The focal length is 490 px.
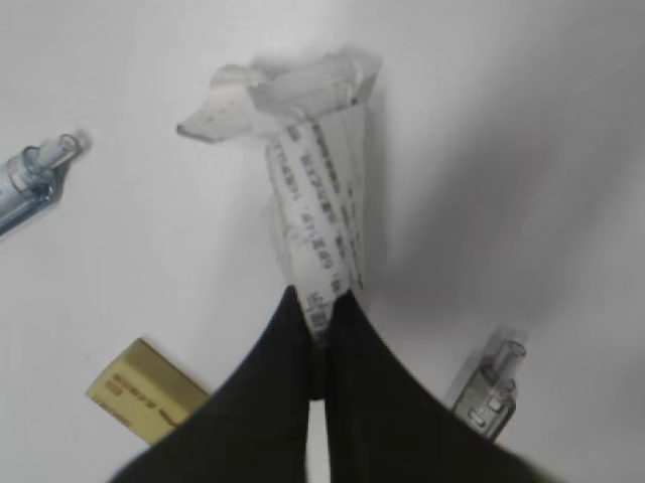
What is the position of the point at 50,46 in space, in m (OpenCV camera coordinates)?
(-0.068, -0.044, 0.125)

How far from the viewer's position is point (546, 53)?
0.113 metres

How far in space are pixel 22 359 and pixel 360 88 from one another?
142 millimetres

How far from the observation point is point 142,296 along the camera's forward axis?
0.151 m

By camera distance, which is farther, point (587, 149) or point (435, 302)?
point (435, 302)

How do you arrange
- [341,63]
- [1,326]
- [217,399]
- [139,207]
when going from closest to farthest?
[217,399] < [341,63] < [139,207] < [1,326]

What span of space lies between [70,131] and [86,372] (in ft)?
0.268

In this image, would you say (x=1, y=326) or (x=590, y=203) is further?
(x=1, y=326)

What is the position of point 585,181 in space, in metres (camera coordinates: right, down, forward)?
(0.064, -0.010, 0.122)

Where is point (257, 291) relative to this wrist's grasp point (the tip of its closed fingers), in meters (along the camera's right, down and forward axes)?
(-0.019, -0.005, 0.024)

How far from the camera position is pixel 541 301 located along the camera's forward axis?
0.136 metres

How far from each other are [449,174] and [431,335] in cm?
4.9

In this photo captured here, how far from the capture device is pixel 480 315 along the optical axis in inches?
5.50

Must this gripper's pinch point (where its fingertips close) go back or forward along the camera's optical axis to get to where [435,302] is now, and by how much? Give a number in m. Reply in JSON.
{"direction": "forward", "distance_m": 0.019}

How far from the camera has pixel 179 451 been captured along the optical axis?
6.1cm

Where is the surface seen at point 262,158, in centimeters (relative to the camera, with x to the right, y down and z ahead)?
(-1.6, -1.7, 12.9)

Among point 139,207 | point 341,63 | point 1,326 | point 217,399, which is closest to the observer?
point 217,399

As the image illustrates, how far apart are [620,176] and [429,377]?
0.076 meters

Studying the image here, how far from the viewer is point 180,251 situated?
143mm

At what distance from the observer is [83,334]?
6.25 inches

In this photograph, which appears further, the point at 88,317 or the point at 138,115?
the point at 88,317

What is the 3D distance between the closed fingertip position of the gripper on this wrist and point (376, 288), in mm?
26

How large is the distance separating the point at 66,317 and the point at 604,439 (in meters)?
0.170

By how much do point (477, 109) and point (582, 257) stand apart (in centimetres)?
4.9

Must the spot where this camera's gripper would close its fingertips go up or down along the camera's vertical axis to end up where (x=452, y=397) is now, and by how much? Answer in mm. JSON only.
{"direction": "down", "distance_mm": 27}

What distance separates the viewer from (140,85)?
0.412 ft

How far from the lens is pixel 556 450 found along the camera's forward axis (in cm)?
15.5
